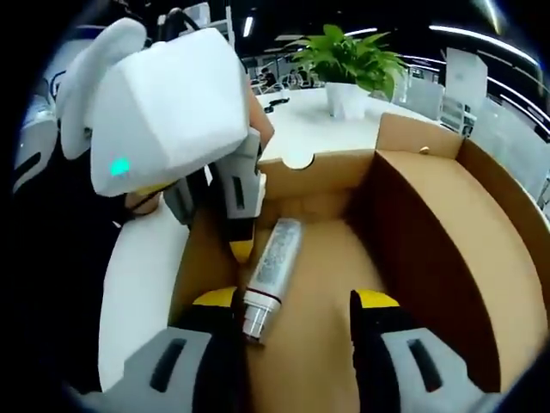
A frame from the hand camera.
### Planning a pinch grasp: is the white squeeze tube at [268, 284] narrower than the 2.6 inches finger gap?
yes

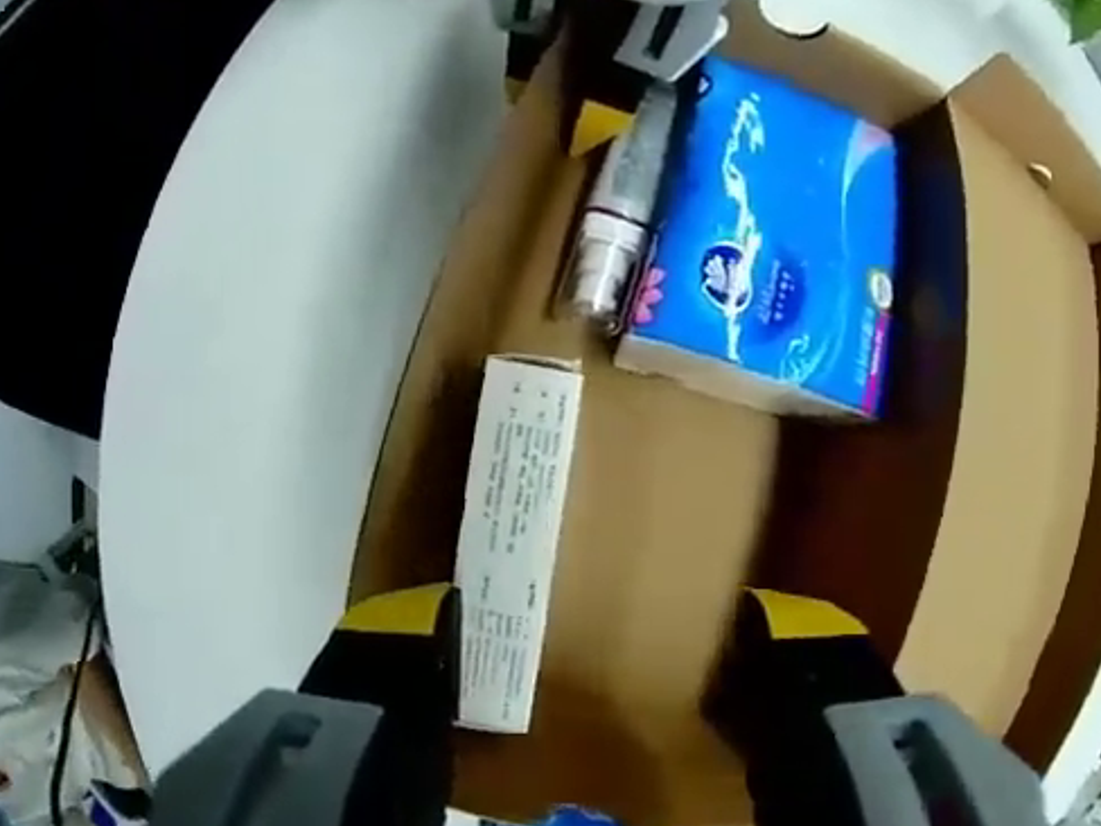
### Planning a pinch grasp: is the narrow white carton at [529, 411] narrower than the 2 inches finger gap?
yes

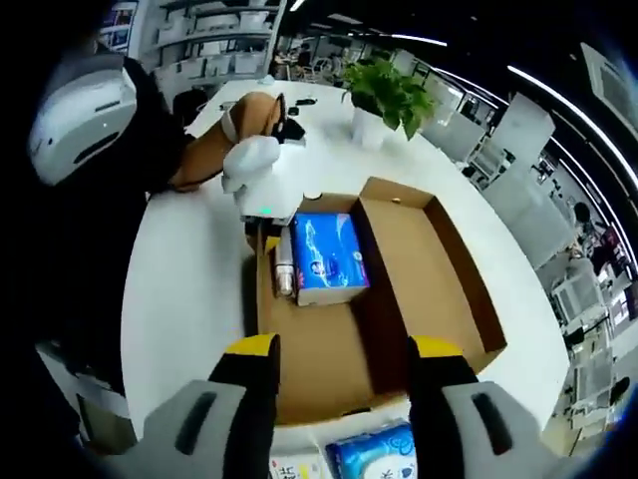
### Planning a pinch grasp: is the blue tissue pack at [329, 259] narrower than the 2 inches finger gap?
no

